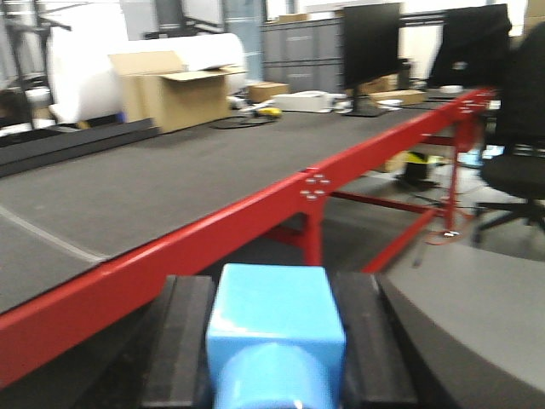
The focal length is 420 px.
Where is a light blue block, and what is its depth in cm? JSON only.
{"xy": [273, 328], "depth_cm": 9.2}
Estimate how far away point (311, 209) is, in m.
1.194
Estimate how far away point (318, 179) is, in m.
1.199
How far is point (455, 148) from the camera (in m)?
2.209
